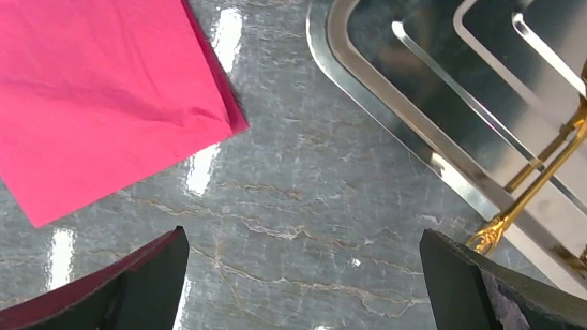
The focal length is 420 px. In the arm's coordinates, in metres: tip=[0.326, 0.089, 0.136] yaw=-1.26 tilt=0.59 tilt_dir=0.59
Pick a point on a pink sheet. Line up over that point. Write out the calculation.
Pink sheet: pixel (98, 86)
Spot straight below the gripper: (340, 157)
Gap right in the image ≈ -0.160 m
Gap up in the image ≈ 0.043 m
Image right, in the arm's axes = (cos(yaw), sin(yaw)) = (cos(-1.26), sin(-1.26)) = (0.306, -0.952)
Image up, in the arm's axes = (-sin(yaw), cos(yaw)) = (0.952, 0.306)
Move = gap right × image right + gap up × image up = -0.160 × (0.306, -0.952) + 0.043 × (0.952, 0.306) = (-0.008, 0.165) m
New position = tip + move = (0.326, 0.089) + (-0.008, 0.165) = (0.318, 0.254) m
Distance to move = √((-0.008)² + 0.165²) = 0.165 m
Lined up to begin with (within 0.02 m)? 0.165 ≥ 0.02, so no
